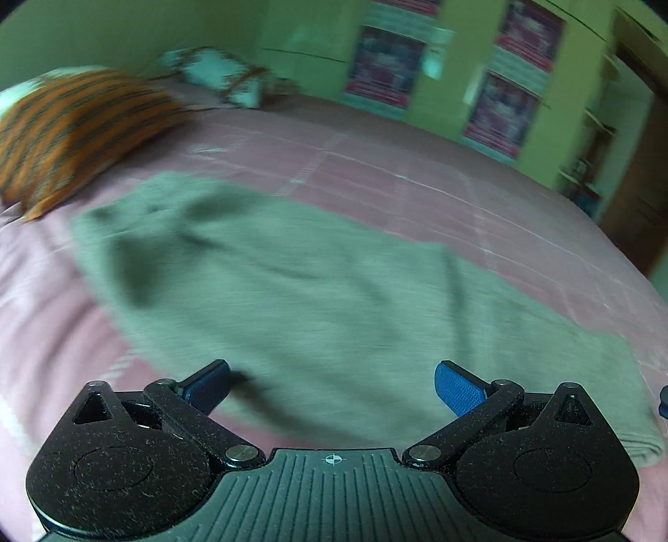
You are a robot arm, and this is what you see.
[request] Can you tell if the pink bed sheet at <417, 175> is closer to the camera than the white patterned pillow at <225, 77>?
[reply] Yes.
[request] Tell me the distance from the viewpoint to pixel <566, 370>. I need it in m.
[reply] It's roughly 0.246 m from the lens.
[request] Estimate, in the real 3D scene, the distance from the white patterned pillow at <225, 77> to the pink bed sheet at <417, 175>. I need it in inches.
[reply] They're about 23.5 in apart.
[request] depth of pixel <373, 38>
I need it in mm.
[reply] Estimated at 1332 mm.
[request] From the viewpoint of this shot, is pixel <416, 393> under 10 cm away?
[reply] No.
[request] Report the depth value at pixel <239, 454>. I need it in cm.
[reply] The depth is 6.2 cm.
